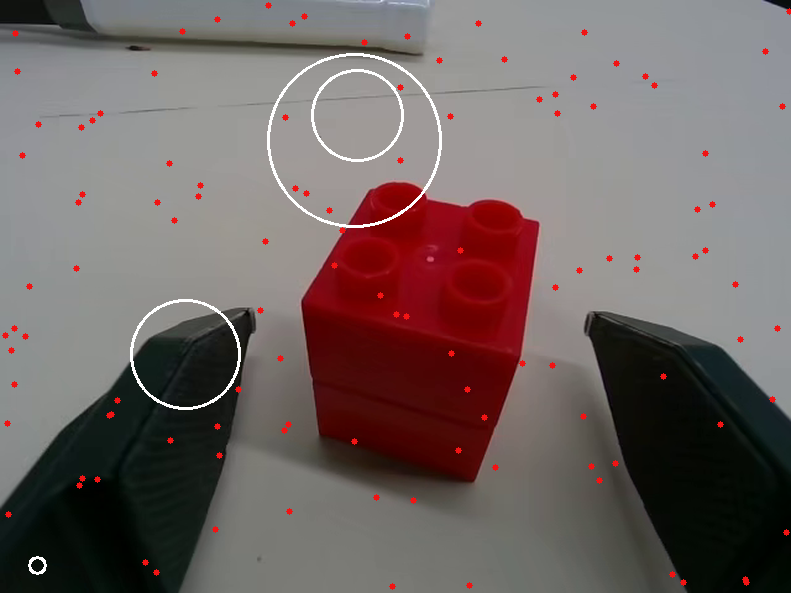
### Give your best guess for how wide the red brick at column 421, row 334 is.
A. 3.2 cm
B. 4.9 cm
A

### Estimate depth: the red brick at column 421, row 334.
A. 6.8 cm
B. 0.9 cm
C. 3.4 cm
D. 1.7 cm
A

